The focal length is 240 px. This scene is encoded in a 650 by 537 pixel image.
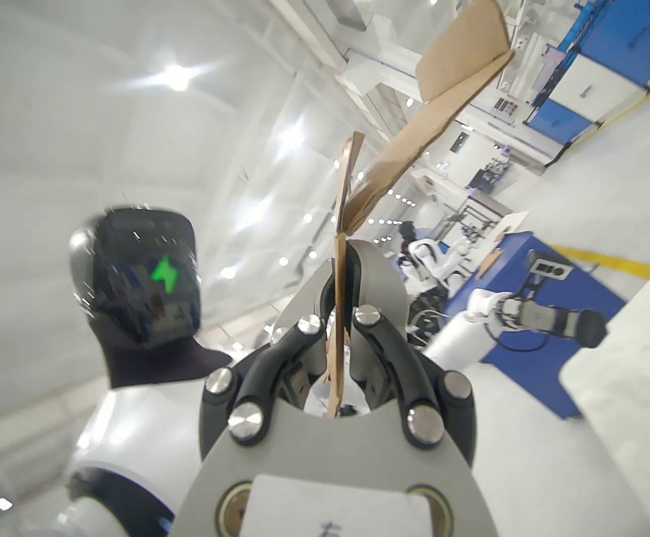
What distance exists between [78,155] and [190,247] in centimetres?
320.3

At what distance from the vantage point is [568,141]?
4.451 meters

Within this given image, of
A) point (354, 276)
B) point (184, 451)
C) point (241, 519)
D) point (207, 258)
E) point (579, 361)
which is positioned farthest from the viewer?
point (207, 258)

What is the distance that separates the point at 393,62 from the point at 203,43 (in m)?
2.823

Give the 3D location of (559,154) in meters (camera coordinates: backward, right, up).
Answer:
(-4.611, 4.345, 1.997)

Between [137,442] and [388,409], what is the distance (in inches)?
12.63

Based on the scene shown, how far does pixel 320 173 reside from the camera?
5.097 metres

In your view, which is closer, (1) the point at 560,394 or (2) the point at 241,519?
(2) the point at 241,519

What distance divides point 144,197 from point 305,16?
2.980 metres

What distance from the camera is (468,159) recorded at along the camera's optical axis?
247.63 inches

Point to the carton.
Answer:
[432, 101]

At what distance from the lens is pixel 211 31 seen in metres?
2.518

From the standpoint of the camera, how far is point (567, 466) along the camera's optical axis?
1035mm

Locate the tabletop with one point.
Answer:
[608, 396]

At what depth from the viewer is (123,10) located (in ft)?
6.255

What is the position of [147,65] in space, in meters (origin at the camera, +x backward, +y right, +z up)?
(-2.286, -1.937, 1.968)

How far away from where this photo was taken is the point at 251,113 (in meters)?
3.388

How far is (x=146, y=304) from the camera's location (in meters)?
0.327

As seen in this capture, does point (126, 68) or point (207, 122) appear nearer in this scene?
point (126, 68)
